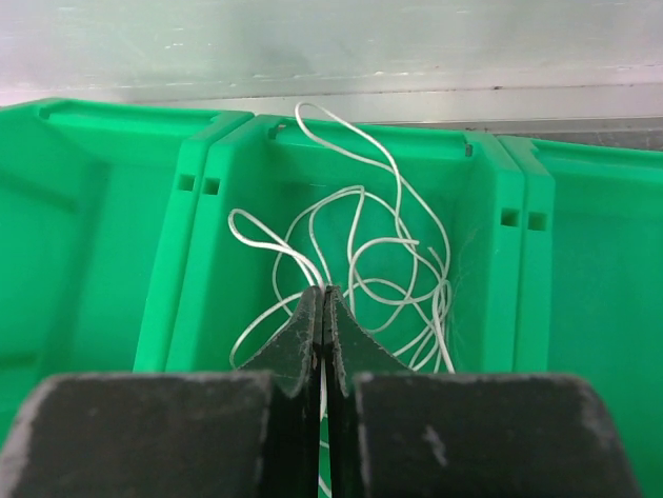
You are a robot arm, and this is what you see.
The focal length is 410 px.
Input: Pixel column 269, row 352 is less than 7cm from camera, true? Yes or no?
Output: No
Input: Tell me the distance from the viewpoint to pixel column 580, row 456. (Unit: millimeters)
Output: 30mm
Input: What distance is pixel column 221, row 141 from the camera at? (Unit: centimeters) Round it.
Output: 17cm
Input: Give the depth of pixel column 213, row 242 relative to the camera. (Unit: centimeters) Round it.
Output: 16cm
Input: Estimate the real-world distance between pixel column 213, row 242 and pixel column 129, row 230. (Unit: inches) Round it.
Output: 5in
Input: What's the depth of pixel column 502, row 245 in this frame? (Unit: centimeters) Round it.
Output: 15cm
